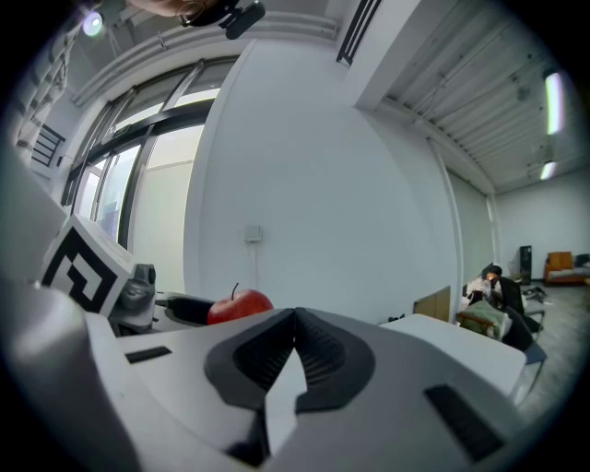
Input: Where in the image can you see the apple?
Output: x=239, y=306
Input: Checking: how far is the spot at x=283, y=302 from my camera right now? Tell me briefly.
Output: 0.662 metres.
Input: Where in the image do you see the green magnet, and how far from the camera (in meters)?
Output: No green magnet in view, so I can't say.
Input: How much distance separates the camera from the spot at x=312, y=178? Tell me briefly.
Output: 0.758 metres.
